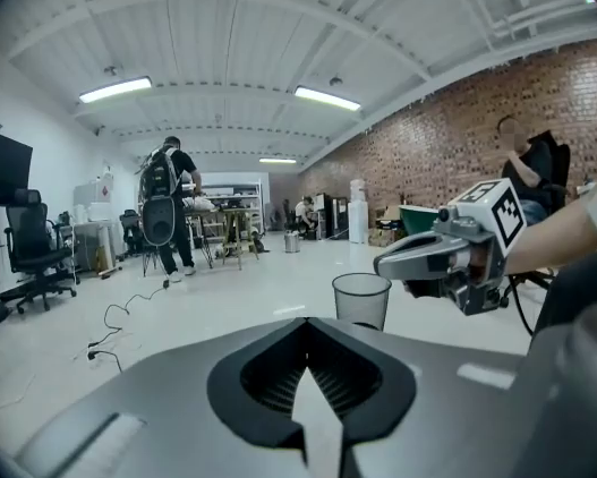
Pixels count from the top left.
how far is the surface at column 215, row 153 from the surface at column 417, row 194 in real life
Report lengths in m. Number only.
=> 5.68
Give a pixel on any bag, and its distance along the optical axis in m. Don't guess: give "unknown" if it isn't shown.
=> column 160, row 176, 1.32 m
